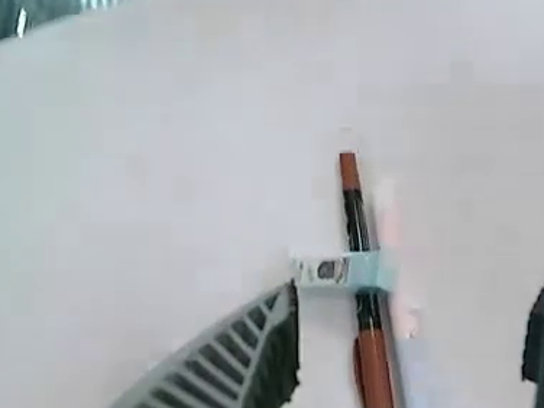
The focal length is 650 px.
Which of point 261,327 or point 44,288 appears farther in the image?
point 44,288

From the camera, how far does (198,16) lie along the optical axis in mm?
486

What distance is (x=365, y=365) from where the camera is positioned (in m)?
0.305

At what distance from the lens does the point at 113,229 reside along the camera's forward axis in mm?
432

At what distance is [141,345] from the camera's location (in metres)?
0.380

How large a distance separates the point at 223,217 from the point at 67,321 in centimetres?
11.7

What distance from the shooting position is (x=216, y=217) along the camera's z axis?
1.291ft

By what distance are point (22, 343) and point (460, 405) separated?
0.278 metres

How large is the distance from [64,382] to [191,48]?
0.776 ft

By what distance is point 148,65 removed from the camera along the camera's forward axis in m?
0.489

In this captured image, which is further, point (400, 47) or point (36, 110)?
point (36, 110)

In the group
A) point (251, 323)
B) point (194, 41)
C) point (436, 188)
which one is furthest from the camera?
point (194, 41)

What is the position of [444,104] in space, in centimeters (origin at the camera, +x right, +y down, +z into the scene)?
(9.4, -5.4, 34.8)

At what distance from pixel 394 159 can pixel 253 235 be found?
0.298ft

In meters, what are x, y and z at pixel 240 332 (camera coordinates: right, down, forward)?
(-0.005, 0.022, 0.116)

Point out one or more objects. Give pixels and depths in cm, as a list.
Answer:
- white pen (413, 394): 29.1 cm
- brown marker (372, 371): 30.1 cm

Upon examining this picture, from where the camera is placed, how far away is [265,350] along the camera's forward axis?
112 millimetres

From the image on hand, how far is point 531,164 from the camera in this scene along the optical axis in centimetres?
30.8
